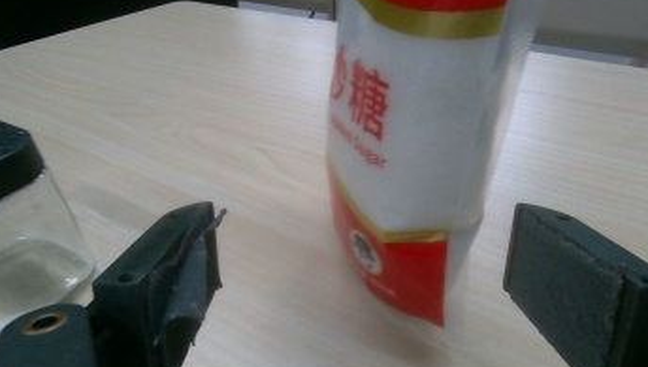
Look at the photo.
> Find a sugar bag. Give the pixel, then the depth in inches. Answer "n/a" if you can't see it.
(424,130), 5.2 inches
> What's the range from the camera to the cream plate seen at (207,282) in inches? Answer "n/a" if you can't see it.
n/a
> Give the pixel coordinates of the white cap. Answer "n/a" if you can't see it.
n/a
